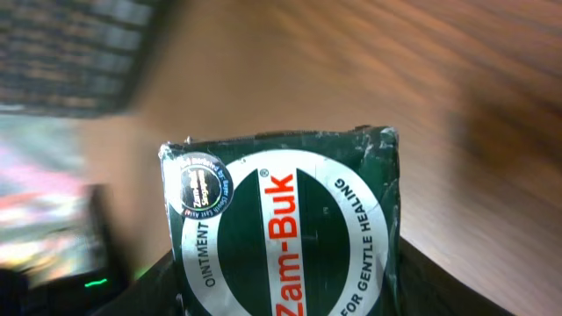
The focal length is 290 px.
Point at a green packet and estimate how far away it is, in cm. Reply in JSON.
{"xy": [284, 197], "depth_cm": 7.0}
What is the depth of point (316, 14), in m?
0.225
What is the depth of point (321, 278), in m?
0.072
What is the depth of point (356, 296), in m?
0.072
